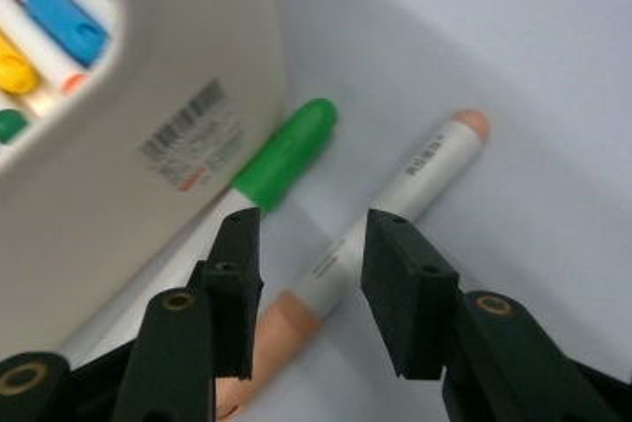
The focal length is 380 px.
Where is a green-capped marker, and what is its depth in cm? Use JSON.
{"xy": [285, 153], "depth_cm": 13.5}
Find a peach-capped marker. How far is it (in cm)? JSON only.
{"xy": [420, 173], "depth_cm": 12.7}
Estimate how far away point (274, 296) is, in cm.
13.6
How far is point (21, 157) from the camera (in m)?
0.066
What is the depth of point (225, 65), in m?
0.089
